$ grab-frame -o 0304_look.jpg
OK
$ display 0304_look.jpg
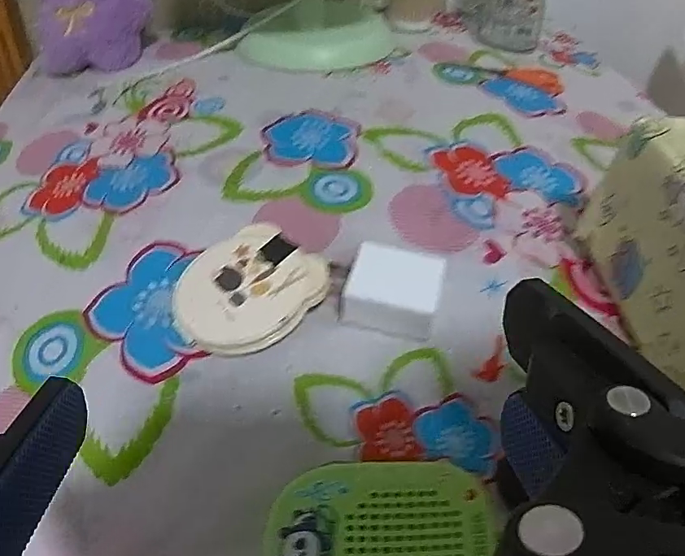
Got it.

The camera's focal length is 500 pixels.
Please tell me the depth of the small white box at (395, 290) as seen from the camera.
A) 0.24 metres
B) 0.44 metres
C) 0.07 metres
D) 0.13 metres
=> A
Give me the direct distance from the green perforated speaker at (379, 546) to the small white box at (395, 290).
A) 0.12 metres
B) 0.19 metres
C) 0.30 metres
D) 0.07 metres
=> A
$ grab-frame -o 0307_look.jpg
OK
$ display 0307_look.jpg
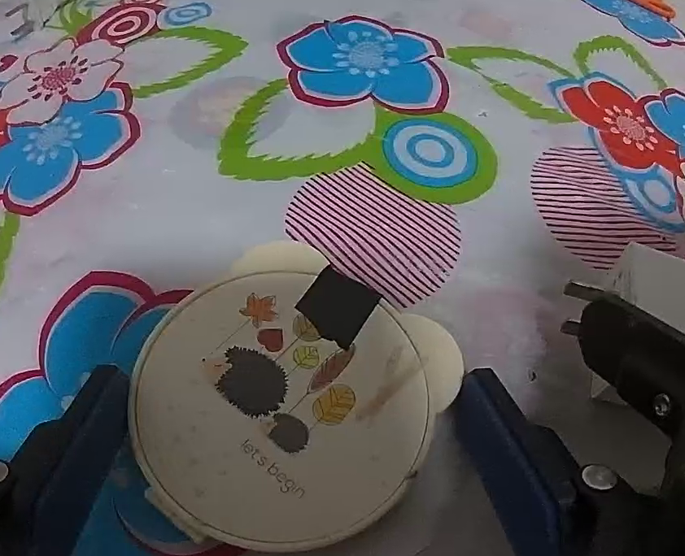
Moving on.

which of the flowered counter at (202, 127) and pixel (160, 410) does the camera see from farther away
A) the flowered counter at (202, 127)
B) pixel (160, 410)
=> A
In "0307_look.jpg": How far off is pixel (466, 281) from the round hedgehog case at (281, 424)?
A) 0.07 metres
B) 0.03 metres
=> A
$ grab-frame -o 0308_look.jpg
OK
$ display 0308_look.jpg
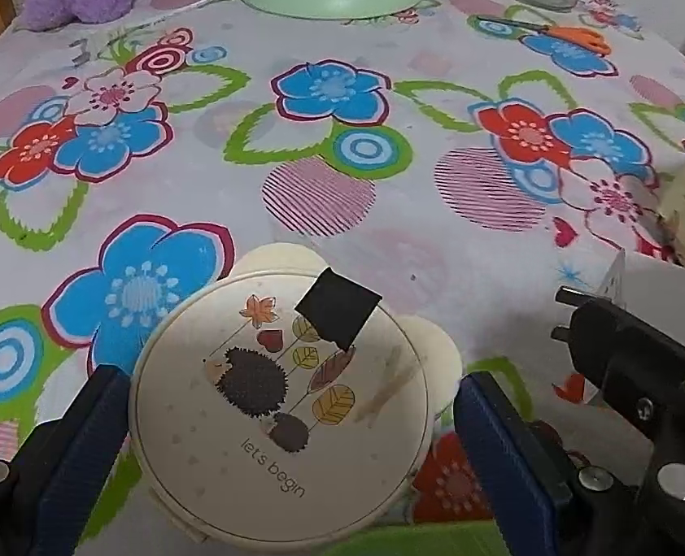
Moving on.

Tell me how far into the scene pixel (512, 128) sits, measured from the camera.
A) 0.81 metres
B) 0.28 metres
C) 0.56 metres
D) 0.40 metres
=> B
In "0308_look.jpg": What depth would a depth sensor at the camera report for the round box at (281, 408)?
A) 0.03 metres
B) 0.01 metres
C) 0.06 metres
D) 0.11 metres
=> D
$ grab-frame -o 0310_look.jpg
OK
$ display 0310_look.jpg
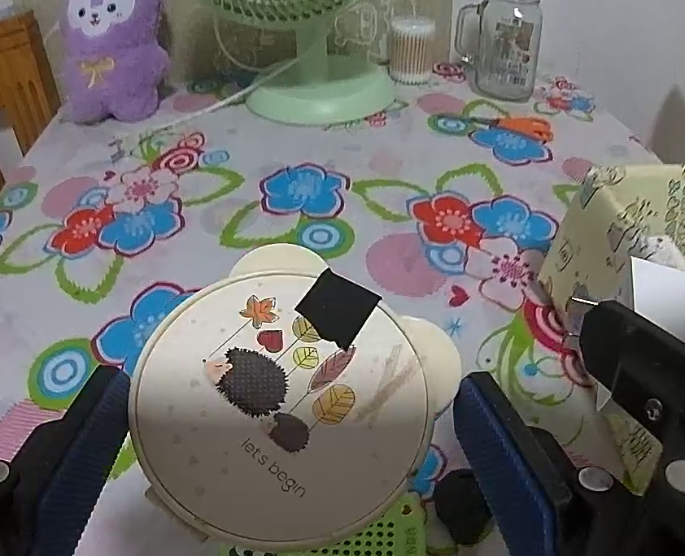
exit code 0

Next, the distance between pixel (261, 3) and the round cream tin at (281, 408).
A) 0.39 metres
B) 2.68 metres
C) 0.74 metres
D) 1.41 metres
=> A
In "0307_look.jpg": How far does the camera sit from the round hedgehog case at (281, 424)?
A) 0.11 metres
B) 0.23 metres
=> A
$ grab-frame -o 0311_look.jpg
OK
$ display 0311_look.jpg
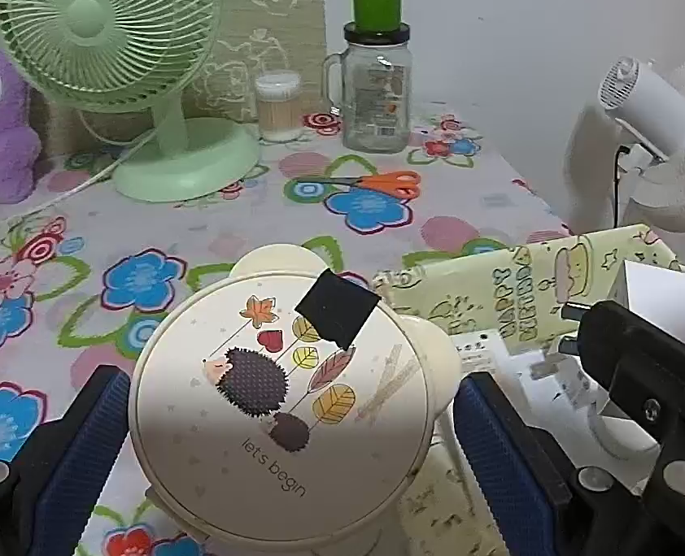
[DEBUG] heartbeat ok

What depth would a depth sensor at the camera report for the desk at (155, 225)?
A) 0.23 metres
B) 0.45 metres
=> B
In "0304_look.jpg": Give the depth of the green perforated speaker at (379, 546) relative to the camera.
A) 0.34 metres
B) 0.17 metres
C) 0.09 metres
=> B
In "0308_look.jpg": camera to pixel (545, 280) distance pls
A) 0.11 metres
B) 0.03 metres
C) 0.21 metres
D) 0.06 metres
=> C
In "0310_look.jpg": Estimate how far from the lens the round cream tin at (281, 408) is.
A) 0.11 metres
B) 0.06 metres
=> A
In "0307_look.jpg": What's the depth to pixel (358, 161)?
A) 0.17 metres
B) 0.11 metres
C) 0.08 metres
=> A
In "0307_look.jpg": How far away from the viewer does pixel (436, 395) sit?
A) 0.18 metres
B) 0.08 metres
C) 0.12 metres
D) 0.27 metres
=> C
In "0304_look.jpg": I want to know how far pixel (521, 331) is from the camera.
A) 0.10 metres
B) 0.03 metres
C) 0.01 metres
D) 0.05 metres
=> A
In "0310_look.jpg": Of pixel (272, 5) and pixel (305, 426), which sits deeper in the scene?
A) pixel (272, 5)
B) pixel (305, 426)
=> A
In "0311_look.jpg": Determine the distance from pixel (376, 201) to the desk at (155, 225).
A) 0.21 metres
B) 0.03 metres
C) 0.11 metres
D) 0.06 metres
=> A
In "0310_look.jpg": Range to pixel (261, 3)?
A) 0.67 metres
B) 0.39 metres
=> B
